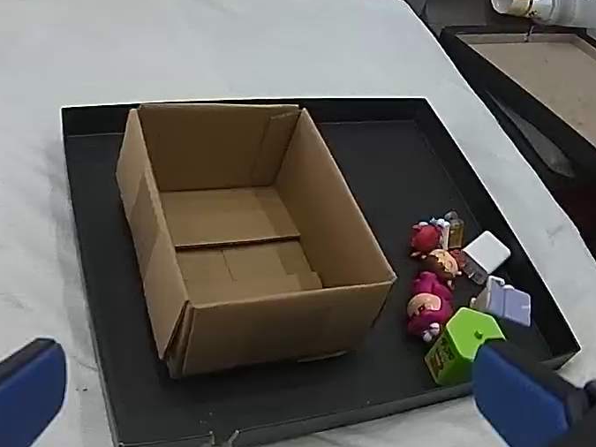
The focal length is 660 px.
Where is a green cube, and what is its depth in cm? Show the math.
Position in the image: (454, 351)
Endpoints: (434, 379), (488, 315)
Apparent size = √((488 - 434)² + (379 - 315)²) = 84 px
True size ≈ 6.8 cm
Distance = focal length × true size / apparent size = 660 × 6.8 / 84 = 53.4 cm
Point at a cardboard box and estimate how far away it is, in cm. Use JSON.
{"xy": [262, 260], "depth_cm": 55.4}
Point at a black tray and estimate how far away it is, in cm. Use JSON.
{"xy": [395, 152], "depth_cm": 71.9}
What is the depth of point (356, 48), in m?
0.88
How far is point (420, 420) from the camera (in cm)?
48.7
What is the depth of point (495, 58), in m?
1.01
